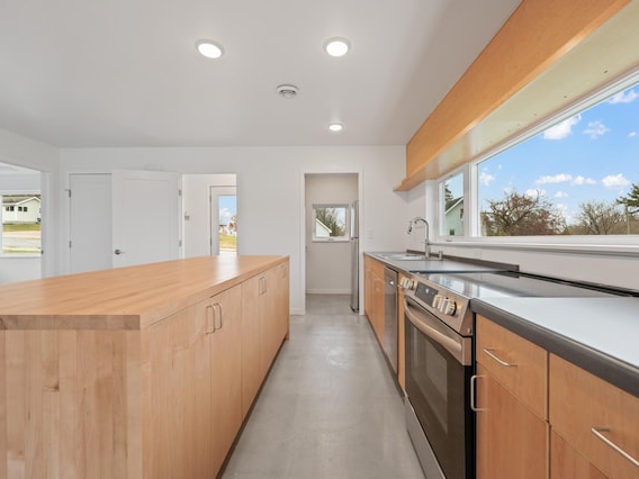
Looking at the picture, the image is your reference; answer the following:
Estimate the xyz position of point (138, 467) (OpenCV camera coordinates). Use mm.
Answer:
(-421, 534, 727)

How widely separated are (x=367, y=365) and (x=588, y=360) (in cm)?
220

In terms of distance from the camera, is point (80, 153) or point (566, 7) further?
point (80, 153)

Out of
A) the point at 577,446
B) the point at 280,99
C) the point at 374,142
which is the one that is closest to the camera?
the point at 577,446

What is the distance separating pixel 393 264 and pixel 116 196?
3935mm

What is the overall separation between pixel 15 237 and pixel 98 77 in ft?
19.3

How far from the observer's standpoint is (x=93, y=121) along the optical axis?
11.8 ft

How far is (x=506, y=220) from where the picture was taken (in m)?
2.20

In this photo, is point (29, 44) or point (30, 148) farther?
point (30, 148)

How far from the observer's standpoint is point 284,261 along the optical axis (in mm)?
3032

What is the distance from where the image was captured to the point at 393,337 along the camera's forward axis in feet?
7.09

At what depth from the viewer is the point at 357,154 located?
4.33m

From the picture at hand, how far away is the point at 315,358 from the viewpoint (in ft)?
8.87

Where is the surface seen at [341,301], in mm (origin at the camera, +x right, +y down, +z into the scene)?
(392, 1072, 5196)

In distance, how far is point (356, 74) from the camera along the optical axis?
95.7 inches

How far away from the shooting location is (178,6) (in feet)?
5.70

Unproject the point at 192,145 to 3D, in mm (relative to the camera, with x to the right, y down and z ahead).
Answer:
(-1817, -1360, 4456)

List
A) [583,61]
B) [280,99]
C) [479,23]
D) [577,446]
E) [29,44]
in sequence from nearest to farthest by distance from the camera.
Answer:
[577,446]
[583,61]
[479,23]
[29,44]
[280,99]

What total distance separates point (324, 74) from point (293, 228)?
90.6 inches

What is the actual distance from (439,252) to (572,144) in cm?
148

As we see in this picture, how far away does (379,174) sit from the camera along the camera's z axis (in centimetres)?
432

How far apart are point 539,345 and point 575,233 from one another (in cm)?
122

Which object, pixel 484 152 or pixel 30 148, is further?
pixel 30 148
